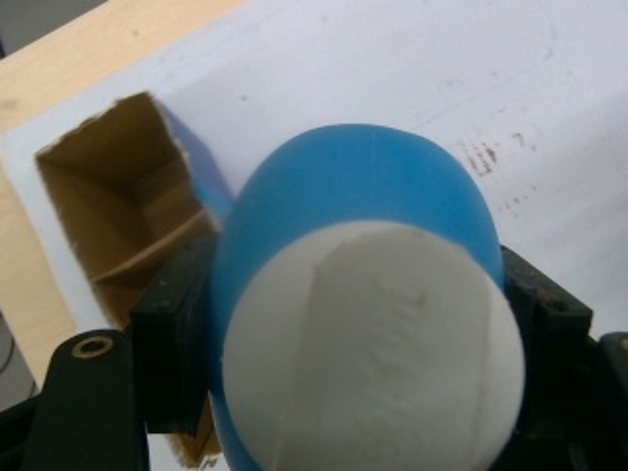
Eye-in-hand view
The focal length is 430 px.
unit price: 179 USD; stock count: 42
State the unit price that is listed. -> 179 USD
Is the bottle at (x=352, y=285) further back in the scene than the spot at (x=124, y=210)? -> No
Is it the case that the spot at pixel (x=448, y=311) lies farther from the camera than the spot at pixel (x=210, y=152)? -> No
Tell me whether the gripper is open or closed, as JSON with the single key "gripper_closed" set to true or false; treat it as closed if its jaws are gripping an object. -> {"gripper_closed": true}
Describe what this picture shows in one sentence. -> A black gripper holds a blue object with a round white end above a white sheet on a light wooden surface, next to an open cardboard container.
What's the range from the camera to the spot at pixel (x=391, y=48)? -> About 0.455 m
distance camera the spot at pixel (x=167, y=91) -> About 0.458 m
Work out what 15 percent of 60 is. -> 15 percent of 60 is 9.
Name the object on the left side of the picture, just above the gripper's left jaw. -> It is an open brown cardboard container with a divider inside.
